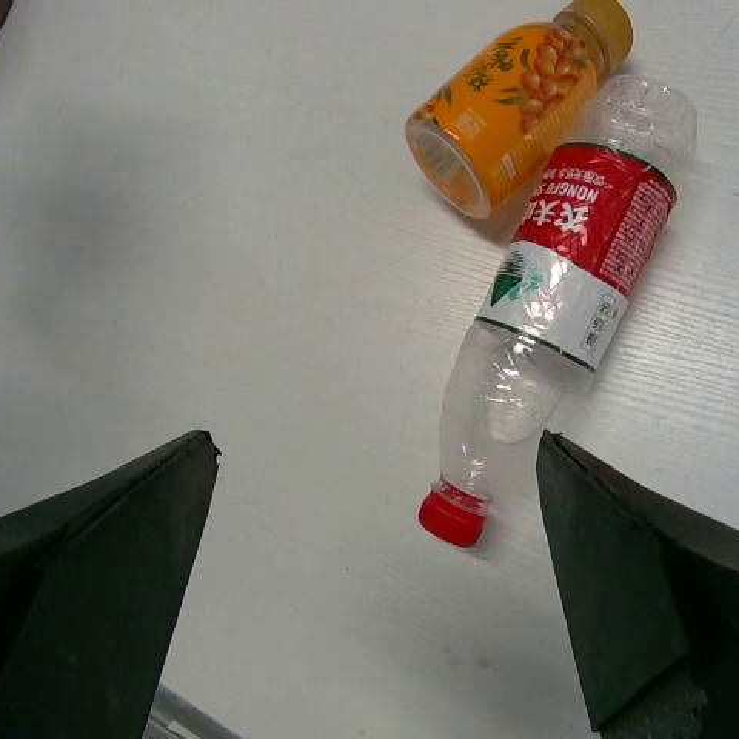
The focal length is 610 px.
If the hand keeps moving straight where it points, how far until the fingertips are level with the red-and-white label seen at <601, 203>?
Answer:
14.2 cm
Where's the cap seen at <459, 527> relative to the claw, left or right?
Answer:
right
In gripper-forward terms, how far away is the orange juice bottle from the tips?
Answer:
17.9 cm
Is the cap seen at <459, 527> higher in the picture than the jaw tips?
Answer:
no
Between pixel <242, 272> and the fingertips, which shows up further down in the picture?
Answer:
the fingertips
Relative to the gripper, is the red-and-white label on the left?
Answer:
no
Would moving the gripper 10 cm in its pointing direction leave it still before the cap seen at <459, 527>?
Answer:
no
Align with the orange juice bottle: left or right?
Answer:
right
